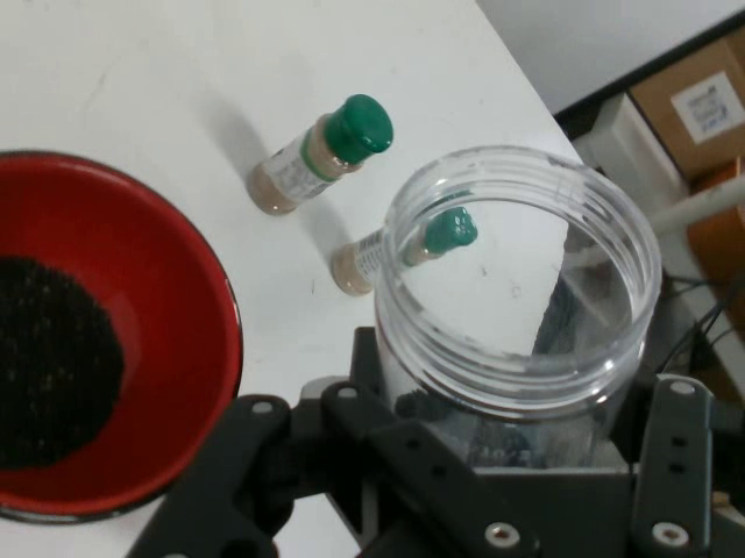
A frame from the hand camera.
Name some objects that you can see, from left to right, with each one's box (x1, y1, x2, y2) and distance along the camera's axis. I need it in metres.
- red bowl: [0, 152, 242, 522], 0.350 m
- black granules: [0, 257, 123, 470], 0.319 m
- green-capped spice bottle: [248, 94, 393, 215], 0.400 m
- cardboard box: [631, 28, 745, 180], 1.223 m

